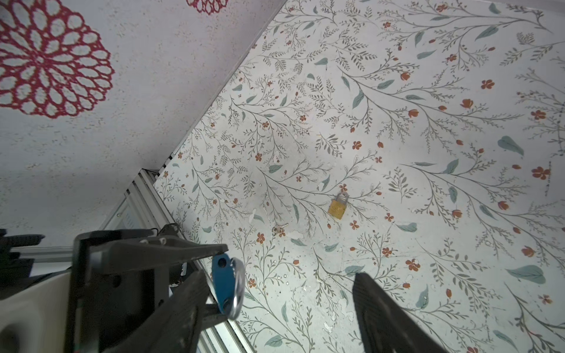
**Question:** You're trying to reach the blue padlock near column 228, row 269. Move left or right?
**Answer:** Left.

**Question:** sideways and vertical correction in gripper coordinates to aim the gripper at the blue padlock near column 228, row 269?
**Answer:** Left 4 cm and down 4 cm.

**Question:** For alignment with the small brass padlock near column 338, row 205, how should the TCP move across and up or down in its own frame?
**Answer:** Right 10 cm and down 12 cm.

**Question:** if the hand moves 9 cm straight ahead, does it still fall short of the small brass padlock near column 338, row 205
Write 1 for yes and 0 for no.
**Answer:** 1

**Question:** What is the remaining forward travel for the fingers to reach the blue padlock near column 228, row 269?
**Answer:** Roughly 4 cm.

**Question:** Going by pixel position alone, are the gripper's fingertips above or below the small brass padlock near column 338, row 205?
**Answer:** Below.

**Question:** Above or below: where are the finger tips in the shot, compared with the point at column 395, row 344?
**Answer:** Above.

